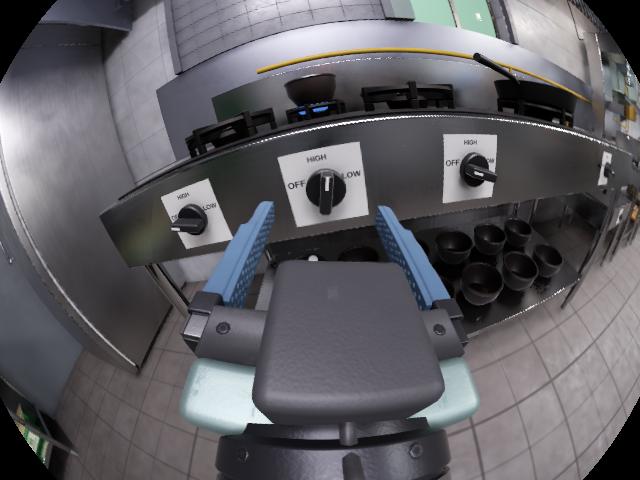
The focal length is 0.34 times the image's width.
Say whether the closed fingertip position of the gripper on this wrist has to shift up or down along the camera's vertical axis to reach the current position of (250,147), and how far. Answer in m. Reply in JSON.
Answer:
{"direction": "up", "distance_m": 0.074}

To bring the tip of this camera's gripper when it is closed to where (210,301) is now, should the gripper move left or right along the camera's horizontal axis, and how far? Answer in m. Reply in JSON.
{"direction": "left", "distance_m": 0.046}

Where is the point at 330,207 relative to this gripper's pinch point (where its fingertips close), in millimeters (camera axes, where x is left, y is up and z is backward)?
(-6, 10, -39)

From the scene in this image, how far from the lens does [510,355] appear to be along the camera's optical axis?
513 mm

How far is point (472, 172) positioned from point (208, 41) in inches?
43.50

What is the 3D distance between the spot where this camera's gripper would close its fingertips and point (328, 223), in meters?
0.081

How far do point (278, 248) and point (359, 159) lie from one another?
40.51 inches

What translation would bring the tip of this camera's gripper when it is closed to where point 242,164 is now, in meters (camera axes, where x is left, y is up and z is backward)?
(0.087, 0.059, -0.041)

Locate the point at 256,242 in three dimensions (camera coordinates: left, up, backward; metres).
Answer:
(0.036, -0.001, -0.116)

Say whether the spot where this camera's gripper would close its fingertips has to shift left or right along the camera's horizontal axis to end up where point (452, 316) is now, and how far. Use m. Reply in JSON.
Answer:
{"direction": "right", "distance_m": 0.049}

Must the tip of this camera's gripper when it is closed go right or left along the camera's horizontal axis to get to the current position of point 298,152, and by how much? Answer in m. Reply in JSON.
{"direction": "left", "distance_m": 0.026}

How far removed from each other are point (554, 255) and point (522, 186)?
2.560 ft

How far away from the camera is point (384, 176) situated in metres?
0.216

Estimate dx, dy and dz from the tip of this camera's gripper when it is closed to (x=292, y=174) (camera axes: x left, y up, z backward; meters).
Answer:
(0.033, 0.047, -0.049)

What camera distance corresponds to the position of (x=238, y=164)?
0.208m

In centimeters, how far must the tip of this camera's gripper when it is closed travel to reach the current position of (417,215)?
13.6

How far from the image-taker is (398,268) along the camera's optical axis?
0.050 metres

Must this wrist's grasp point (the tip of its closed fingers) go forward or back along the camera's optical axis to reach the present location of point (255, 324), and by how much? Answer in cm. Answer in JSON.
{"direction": "back", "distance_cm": 10.9}

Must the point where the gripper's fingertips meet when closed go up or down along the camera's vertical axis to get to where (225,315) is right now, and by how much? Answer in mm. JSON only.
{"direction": "down", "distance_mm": 45}

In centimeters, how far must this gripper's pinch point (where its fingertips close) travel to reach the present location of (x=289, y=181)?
7.6
